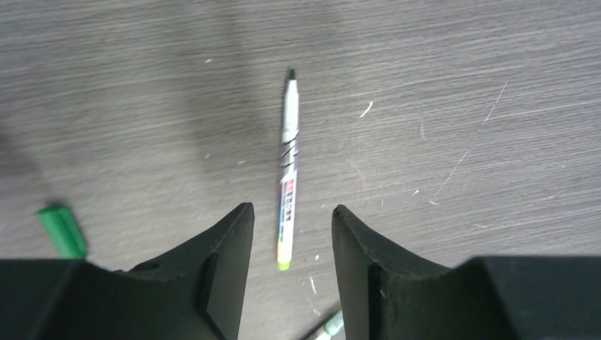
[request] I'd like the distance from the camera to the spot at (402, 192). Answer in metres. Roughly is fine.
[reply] 0.22m
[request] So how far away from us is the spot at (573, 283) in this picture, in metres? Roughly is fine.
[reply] 0.03m
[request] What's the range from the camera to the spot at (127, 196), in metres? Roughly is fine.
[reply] 0.20m
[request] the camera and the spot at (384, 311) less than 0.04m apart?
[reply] Nope
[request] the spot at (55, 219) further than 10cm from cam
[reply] Yep
